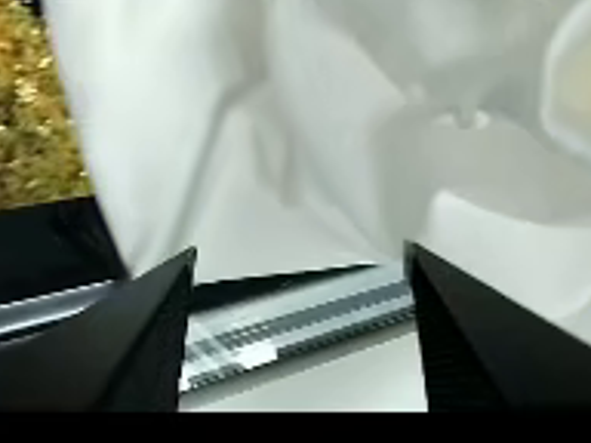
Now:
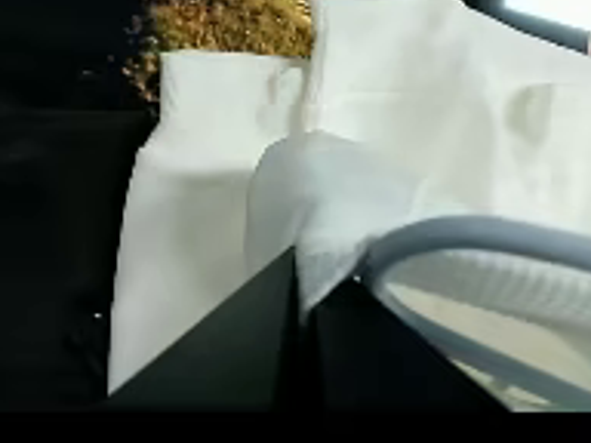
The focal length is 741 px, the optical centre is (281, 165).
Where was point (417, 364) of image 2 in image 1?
on the gripper
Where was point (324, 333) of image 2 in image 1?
on the gripper
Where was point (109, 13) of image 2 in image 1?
out of view
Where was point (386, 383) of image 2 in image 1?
on the gripper
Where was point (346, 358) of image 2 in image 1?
on the gripper
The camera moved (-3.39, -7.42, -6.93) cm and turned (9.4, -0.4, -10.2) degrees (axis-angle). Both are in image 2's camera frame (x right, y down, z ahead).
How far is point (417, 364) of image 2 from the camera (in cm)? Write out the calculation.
Match in image 1: it moves with the camera, so can't triangulate
Depth by eye ~ 11.9 cm
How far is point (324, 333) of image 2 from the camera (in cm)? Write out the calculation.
Match in image 1: it moves with the camera, so can't triangulate
Depth by eye ~ 13.5 cm
